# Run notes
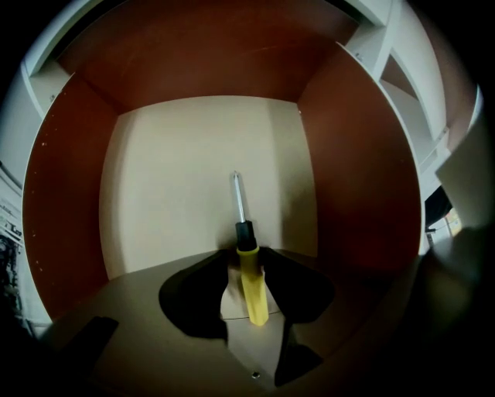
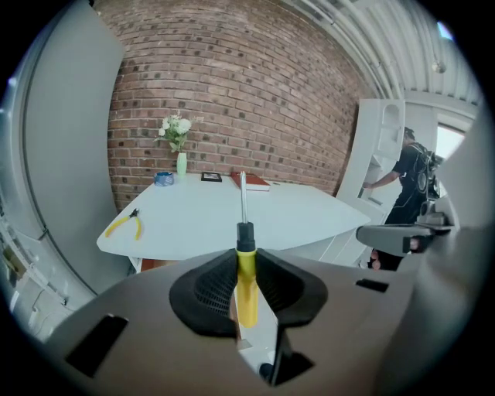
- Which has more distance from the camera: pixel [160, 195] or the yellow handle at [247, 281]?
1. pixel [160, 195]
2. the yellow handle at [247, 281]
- 1
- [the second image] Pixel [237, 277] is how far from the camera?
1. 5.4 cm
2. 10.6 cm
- 2
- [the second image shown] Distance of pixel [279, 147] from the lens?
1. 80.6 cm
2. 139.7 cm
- 1
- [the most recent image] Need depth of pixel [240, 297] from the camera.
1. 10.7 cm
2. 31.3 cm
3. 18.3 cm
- 1
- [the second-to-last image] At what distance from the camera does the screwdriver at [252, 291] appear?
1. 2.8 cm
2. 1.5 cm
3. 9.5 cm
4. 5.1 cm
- 3
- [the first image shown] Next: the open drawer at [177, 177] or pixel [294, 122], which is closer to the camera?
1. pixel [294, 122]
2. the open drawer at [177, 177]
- 2
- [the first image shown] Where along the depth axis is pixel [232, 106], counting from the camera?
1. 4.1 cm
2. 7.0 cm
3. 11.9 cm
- 3
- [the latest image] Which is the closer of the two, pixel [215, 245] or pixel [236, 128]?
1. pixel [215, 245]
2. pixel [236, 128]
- 1
